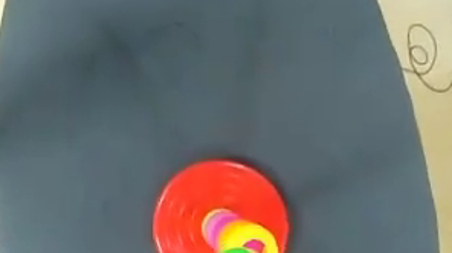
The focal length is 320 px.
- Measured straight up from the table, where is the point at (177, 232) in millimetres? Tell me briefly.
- It's 19 mm up.
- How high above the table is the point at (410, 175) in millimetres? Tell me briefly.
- It's 0 mm up.
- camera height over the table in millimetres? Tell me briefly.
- It's 422 mm up.
